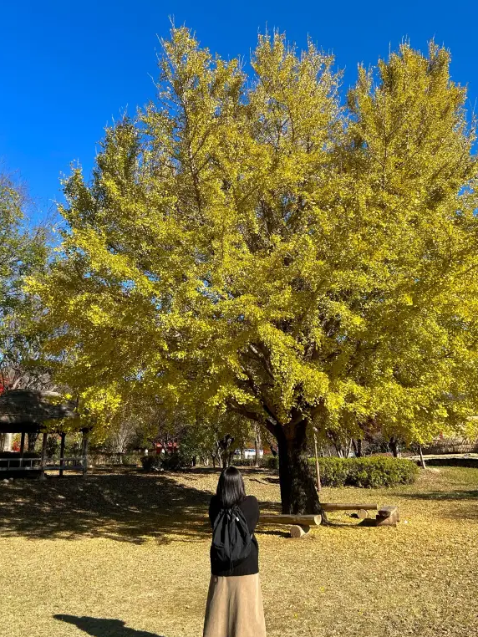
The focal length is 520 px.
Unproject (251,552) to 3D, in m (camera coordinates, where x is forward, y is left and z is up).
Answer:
(4.24, -0.10, -1.91)

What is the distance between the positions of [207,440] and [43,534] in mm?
12859

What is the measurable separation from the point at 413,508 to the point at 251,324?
9.66 metres

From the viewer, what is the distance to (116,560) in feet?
30.7

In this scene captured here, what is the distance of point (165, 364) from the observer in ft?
31.4

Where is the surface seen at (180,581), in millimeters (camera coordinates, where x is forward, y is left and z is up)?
(7781, 886, -3949)

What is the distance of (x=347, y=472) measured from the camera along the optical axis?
2355 centimetres

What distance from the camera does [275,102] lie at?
39.3ft

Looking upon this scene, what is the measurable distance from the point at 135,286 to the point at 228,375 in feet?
7.65

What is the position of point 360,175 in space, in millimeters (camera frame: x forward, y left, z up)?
(10757, -2519, 2956)

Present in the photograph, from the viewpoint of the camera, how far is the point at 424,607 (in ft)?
19.7

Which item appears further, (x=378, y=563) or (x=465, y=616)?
(x=378, y=563)

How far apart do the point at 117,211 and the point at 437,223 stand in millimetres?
6396

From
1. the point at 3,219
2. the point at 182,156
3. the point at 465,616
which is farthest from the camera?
the point at 3,219

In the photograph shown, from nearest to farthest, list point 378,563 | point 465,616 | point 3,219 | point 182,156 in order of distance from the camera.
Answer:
point 465,616
point 378,563
point 182,156
point 3,219

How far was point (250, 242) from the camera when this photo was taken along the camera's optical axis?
12.0m

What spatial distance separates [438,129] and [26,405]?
1609 cm

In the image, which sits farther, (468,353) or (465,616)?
(468,353)

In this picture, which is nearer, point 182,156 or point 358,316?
point 358,316

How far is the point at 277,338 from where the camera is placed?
8474 millimetres

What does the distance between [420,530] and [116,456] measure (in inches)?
1023

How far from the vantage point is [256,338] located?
9422 mm

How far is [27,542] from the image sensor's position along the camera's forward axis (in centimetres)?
1111
